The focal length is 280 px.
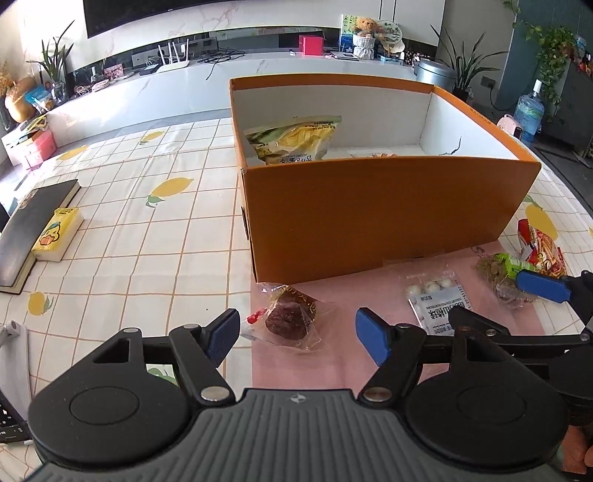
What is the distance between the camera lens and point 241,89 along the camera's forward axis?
0.899 feet

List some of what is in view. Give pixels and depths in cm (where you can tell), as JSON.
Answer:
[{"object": "orange box", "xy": [385, 207], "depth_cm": 18.1}, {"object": "brown snack", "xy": [290, 318], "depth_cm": 18.2}, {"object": "yellow snack bag", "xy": [296, 142], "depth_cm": 25.8}, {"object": "yellow tissue pack", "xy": [57, 234]}, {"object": "black book", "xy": [33, 223]}]

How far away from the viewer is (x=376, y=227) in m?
0.20

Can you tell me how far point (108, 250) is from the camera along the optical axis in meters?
0.24

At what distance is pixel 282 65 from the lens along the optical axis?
1288mm

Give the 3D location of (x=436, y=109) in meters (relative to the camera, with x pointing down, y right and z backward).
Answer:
(-0.198, 0.199, -0.326)

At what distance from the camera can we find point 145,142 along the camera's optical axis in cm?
39.4

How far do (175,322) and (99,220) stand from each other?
18.6cm

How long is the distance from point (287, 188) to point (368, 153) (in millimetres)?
262

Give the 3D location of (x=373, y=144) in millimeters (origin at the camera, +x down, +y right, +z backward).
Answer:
(-152, 110, -376)

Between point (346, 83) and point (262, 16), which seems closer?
point (346, 83)

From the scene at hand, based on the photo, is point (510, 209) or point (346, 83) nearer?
point (510, 209)

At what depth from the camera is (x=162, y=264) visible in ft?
0.77

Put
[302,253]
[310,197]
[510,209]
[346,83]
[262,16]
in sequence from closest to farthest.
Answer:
[310,197] < [302,253] < [510,209] < [346,83] < [262,16]

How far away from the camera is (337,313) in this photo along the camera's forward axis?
21.0 centimetres

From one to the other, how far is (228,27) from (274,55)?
0.36 meters

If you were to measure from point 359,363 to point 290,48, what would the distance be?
72.87 inches

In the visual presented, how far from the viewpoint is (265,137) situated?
0.27 metres
